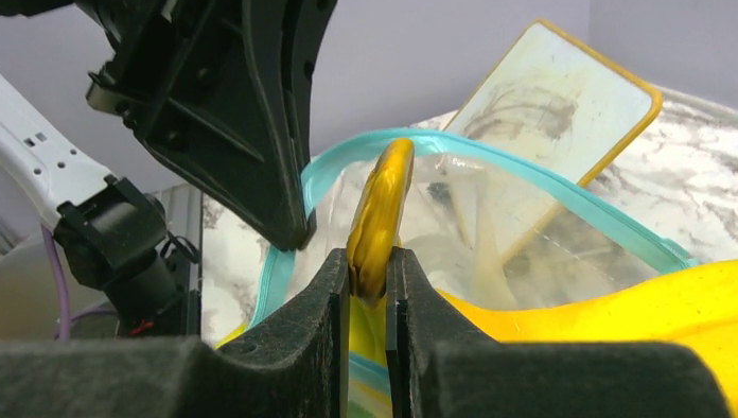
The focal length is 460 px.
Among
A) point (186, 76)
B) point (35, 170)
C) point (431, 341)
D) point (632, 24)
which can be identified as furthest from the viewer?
point (632, 24)

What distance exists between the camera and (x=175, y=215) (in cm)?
68.5

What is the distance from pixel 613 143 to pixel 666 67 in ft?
1.591

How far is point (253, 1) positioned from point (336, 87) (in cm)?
57.9

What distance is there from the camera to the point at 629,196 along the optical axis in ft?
1.641

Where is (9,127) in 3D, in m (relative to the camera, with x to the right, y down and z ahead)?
(-0.310, -0.070, 0.409)

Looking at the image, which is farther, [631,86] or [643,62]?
[643,62]

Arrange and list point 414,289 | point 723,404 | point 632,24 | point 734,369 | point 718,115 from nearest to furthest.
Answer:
point 723,404 → point 414,289 → point 734,369 → point 718,115 → point 632,24

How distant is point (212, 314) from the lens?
1.627 ft

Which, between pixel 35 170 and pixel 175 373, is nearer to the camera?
pixel 175 373

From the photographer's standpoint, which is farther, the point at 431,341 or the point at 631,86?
the point at 631,86

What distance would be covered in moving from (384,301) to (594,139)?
30.3 cm

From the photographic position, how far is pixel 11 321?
55.8 cm

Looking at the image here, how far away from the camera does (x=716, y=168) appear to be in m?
0.506

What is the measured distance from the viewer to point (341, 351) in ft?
0.321

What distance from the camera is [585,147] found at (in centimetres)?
36.8

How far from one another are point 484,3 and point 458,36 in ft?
0.218

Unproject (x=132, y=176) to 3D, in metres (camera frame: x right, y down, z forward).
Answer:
(-0.366, -0.050, 0.728)

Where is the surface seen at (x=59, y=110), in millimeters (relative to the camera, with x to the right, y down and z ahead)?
(-427, -136, 652)

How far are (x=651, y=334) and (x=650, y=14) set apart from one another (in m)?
0.733

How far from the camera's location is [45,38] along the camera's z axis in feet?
1.985

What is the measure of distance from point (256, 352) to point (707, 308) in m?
0.149

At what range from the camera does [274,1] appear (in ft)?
0.599
